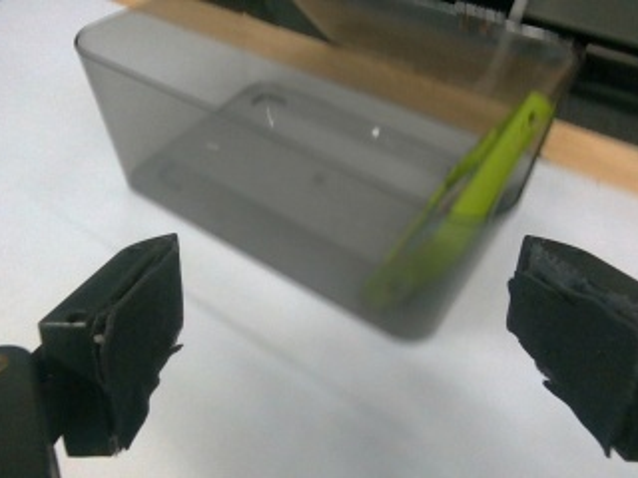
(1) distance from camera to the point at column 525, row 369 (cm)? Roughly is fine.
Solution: 23cm
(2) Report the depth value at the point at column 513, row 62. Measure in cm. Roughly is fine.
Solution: 27cm
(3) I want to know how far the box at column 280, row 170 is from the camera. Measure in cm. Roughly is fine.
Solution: 19cm
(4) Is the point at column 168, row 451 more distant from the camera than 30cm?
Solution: No
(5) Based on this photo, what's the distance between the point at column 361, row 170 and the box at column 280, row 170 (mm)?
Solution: 136mm
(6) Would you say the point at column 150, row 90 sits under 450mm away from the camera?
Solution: Yes
